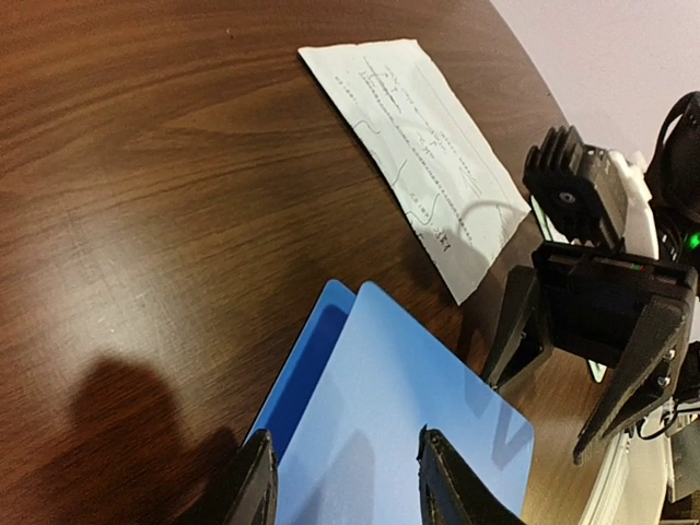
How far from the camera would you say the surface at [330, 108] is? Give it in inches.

Approx. 8.1 in

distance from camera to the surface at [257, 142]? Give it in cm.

Approx. 17.0 cm

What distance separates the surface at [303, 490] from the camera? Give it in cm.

Approx. 10.9 cm

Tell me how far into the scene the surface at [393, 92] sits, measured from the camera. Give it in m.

Approx. 0.245 m

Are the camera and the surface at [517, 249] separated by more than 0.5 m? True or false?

False

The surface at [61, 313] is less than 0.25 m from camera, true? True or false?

True

